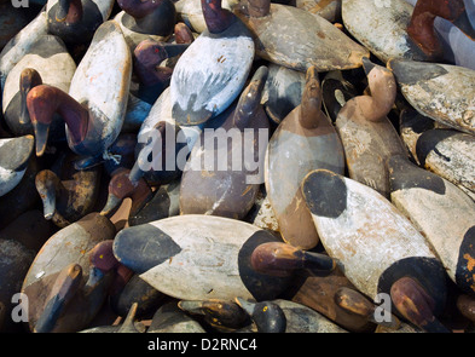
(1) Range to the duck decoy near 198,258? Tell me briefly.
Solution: 1.02 metres or so.
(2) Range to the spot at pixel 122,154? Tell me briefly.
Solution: 1.23 metres or so.
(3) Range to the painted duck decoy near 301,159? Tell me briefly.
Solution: 1.09 metres or so.
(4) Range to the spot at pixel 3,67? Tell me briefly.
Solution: 1.35 metres or so.
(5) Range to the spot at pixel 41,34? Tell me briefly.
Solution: 1.38 metres or so.
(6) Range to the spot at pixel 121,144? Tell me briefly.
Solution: 1.22 metres or so.
